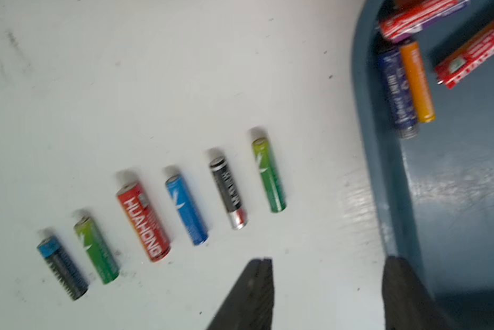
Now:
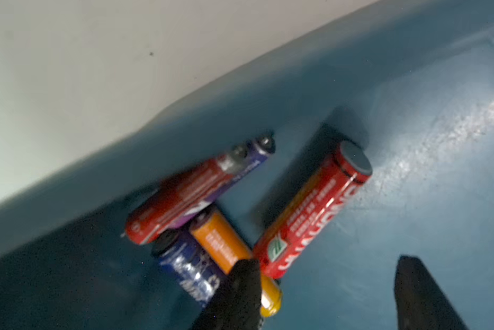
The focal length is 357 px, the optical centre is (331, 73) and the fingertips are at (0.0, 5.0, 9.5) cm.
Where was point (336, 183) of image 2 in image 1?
out of view
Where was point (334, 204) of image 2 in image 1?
out of view
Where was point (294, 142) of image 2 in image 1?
[478, 4]
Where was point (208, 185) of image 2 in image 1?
[443, 5]
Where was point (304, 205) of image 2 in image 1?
[482, 38]
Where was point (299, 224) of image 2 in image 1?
[477, 49]
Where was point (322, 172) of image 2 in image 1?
out of view
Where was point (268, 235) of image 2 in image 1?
[449, 59]
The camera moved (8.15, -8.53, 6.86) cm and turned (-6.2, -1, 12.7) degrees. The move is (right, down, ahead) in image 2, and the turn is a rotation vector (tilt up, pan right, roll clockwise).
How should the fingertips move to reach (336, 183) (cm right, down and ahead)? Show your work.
Match in image 1: out of view, so can't triangulate
Estimated depth ≈ 10.8 cm
Right of the camera ≈ 0.1 cm
Down from the camera ≈ 3.1 cm
From the fingertips = (right, down, depth) − fingertips = (0.1, 3.1, 10.8) − (0.0, 5.0, 9.5) = (0.1, -1.9, 1.3) cm
Would closing now pinch that exact spot? no
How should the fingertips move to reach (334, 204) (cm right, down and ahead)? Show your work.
Match in image 1: out of view, so can't triangulate
Estimated depth ≈ 11.0 cm
Right of the camera ≈ 0.1 cm
Down from the camera ≈ 3.8 cm
From the fingertips = (right, down, depth) − fingertips = (0.1, 3.8, 11.0) − (0.0, 5.0, 9.5) = (0.1, -1.2, 1.5) cm
Would closing now pinch that exact spot? no
